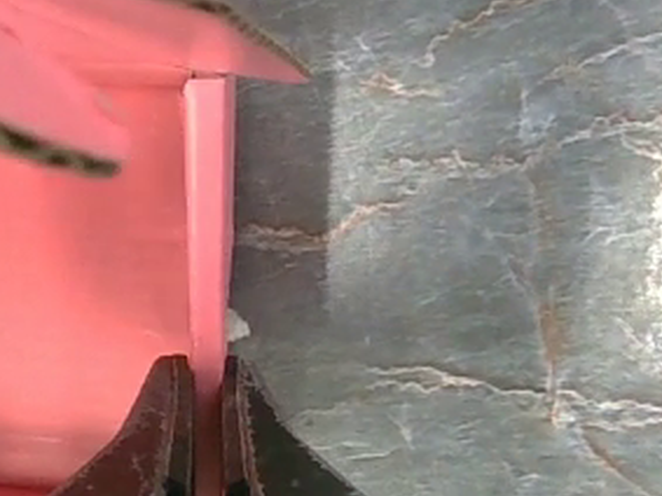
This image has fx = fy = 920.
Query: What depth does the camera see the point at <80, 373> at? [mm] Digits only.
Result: 161
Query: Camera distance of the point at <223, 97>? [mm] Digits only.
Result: 127
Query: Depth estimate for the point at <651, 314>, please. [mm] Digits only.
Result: 145
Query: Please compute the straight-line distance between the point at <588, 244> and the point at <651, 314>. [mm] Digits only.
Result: 14
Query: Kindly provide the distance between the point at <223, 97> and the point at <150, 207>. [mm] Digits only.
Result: 35
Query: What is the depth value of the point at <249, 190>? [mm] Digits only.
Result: 155
